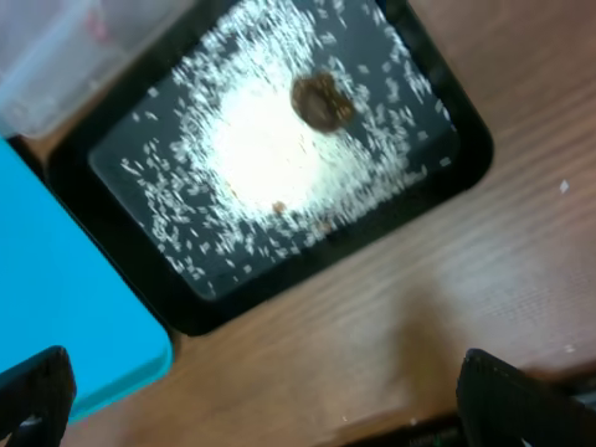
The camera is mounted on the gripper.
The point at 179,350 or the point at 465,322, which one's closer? the point at 465,322
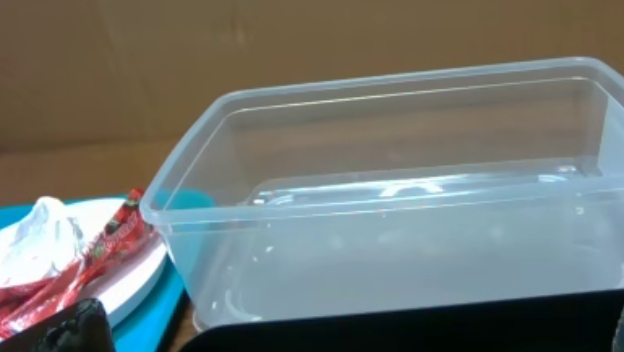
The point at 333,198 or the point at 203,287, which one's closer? the point at 203,287
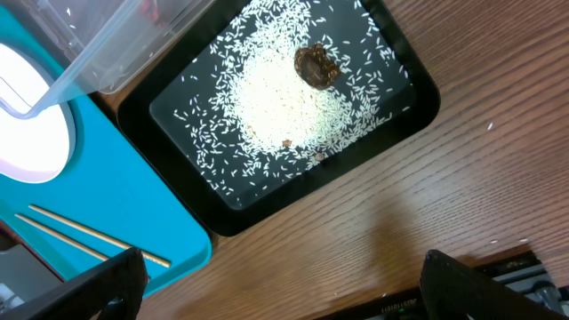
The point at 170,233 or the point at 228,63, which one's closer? the point at 228,63
